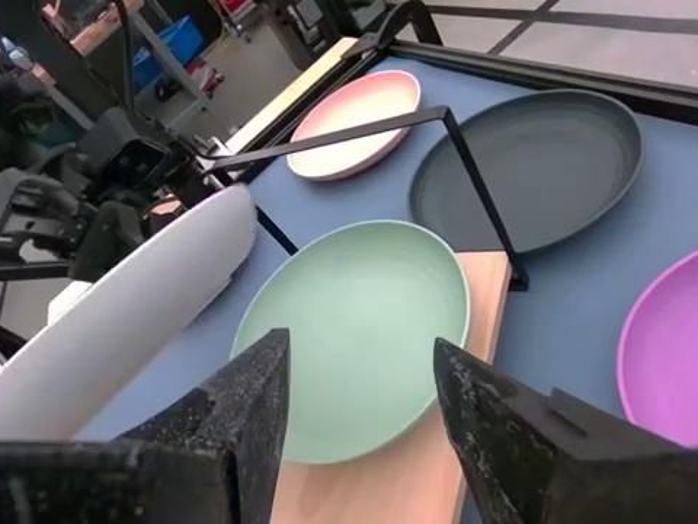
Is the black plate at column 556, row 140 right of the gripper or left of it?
right
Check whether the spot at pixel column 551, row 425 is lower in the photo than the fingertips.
yes
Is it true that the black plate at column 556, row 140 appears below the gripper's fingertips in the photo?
no
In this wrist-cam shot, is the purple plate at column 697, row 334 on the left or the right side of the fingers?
right
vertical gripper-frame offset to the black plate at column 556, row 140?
up: 0.5 inches
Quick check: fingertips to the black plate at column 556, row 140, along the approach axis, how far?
13.3 inches
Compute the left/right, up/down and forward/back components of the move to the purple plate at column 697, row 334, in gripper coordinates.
right: 8.4 inches, down: 3.0 inches and forward: 5.7 inches
